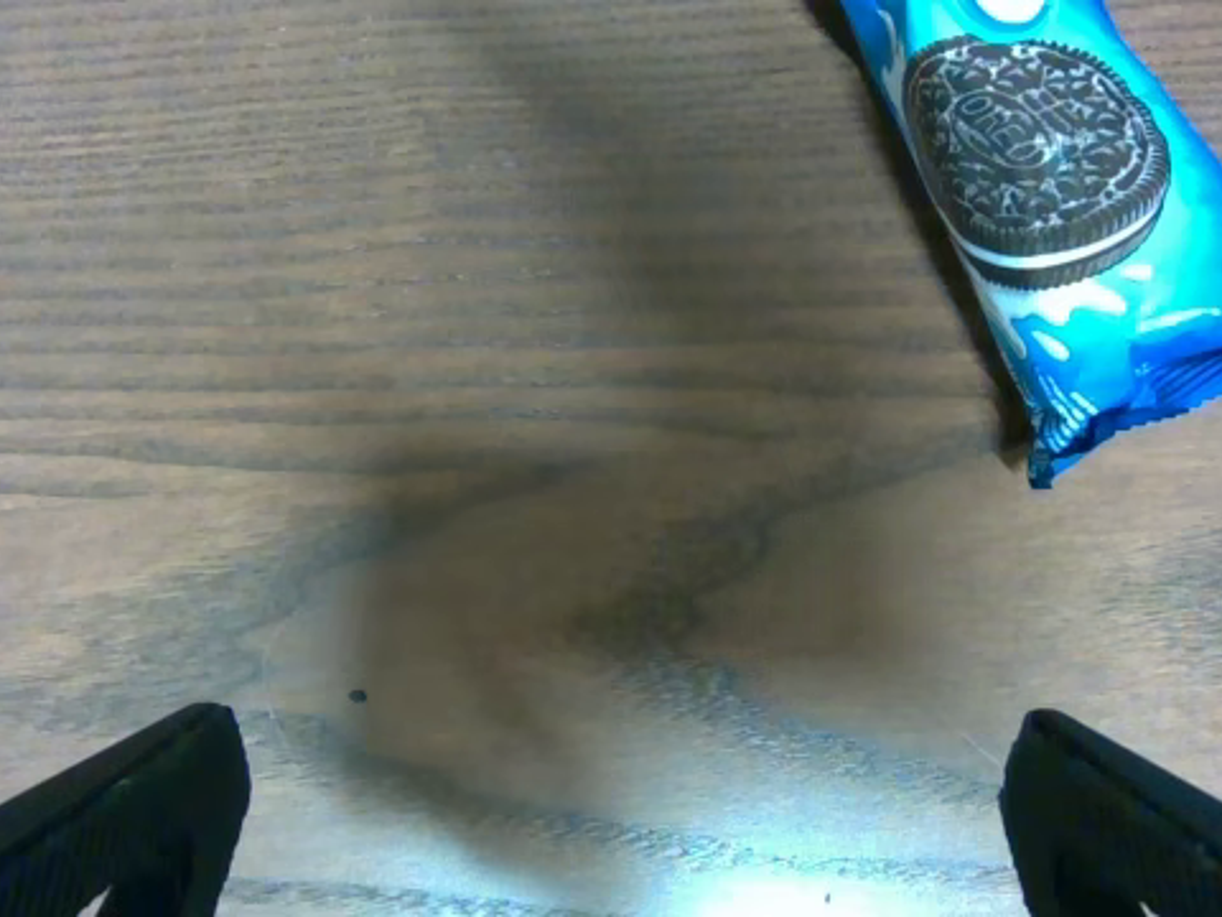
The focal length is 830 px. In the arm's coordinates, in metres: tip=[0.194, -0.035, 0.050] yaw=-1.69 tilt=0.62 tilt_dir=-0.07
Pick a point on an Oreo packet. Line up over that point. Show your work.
Oreo packet: at (1151, 296)
Where the gripper would land: (624, 691)
Gap right in the image ≈ 0.083 m
Gap up in the image ≈ 0.064 m
Image right, in the arm's axes = (cos(yaw), sin(yaw)) = (cos(-1.69), sin(-1.69)) = (-0.119, -0.993)
Image up, in the arm's axes = (-sin(yaw), cos(yaw)) = (0.993, -0.119)
Move = gap right × image right + gap up × image up = 0.083 × (-0.119, -0.993) + 0.064 × (0.993, -0.119) = (0.054, -0.090) m
Goal = tip + move = (0.194, -0.035) + (0.054, -0.090) = (0.248, -0.125) m
Length of the move = √(0.054² + (-0.090)²) = 0.105 m
Lined up already (within 0.02 m)? 0.105 ≥ 0.02, so no
